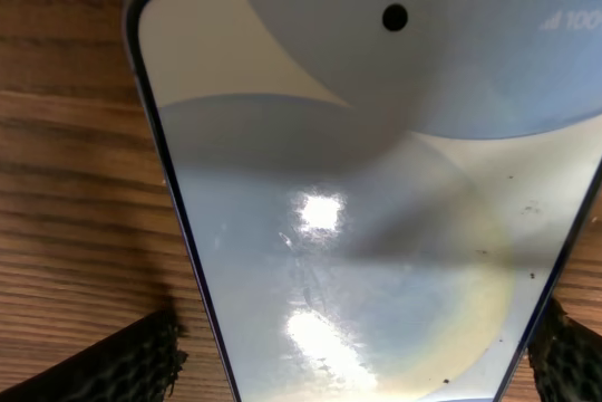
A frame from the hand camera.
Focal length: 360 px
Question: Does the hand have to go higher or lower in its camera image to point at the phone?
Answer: up

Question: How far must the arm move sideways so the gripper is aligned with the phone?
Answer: right by 0.4 in

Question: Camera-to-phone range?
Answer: 2.5 in

